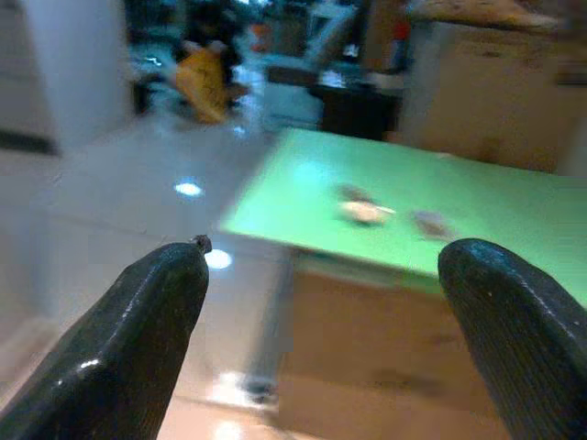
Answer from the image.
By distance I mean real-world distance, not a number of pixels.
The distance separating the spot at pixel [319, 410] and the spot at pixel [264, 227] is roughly 506 mm.
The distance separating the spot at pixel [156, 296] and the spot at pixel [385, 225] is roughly 480 mm.
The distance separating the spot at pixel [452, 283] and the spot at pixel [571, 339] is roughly 34 mm.
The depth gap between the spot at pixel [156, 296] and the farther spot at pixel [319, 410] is 715 mm.
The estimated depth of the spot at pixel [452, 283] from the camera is 94 mm.
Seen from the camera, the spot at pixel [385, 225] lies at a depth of 528 mm.
